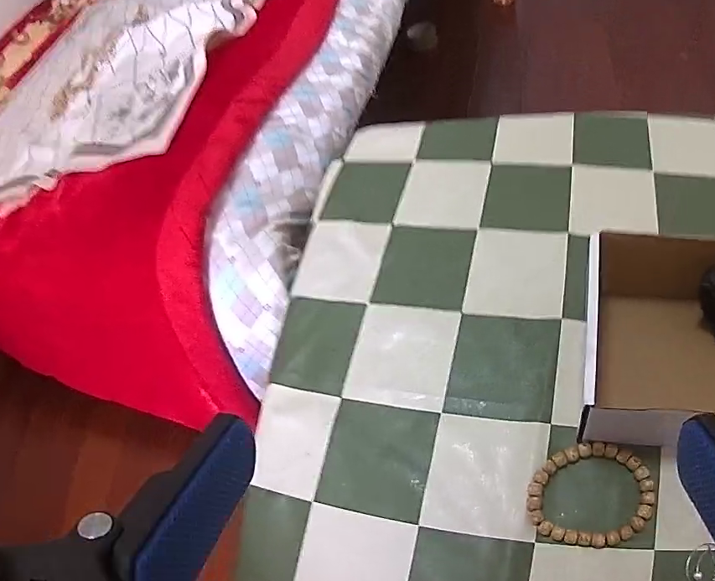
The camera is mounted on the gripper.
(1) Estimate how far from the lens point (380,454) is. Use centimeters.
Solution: 34 centimeters.
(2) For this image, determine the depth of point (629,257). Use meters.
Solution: 0.30 meters.
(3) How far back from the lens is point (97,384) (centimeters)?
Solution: 69 centimeters.
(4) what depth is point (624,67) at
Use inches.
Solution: 44 inches.
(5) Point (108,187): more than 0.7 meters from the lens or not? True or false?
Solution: False.
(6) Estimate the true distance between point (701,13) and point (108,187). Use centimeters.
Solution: 166 centimeters.
